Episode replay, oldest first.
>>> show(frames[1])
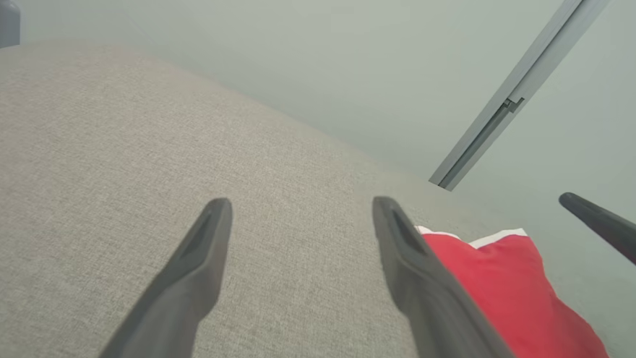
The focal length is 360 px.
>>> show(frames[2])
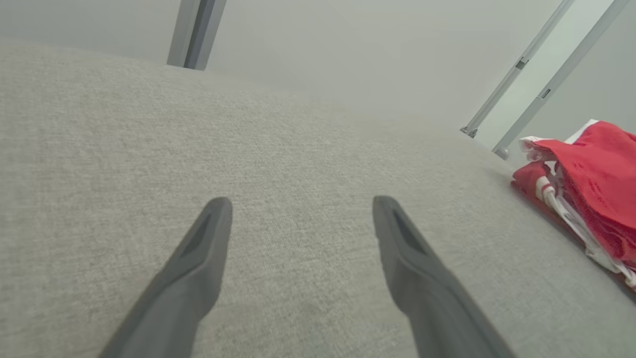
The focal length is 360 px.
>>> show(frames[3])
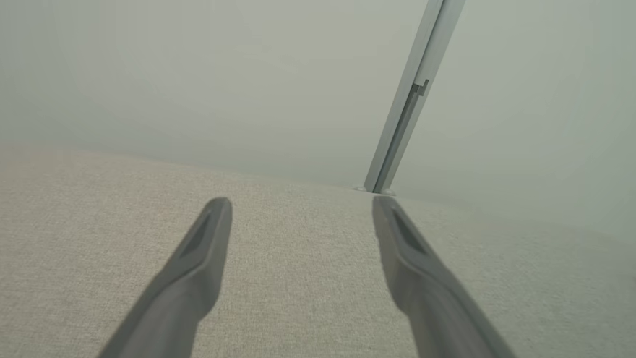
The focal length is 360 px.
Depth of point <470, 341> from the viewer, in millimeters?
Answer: About 64 millimeters.
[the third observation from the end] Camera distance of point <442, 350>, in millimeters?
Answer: It's 66 millimeters away.
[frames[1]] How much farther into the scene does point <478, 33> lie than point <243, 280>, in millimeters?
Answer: by 417 millimeters
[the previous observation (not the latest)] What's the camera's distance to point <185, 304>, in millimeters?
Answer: Close to 73 millimeters.
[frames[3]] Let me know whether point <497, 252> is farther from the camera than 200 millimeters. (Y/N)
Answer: Y.
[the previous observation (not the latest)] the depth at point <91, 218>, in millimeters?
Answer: The camera is 121 millimeters from point <91, 218>.
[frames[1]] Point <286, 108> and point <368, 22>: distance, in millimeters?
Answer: My estimate is 227 millimeters.
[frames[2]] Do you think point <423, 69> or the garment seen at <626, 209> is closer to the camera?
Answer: Going with the garment seen at <626, 209>.
